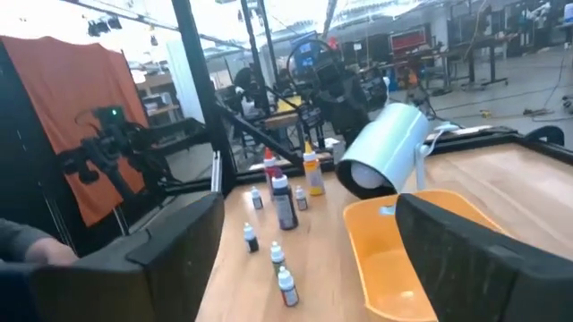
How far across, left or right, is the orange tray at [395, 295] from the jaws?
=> 111 millimeters right
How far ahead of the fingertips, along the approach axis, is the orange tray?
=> 155 millimeters
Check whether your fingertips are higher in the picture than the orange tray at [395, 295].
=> yes
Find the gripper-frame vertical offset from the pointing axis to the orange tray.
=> 199 millimeters down
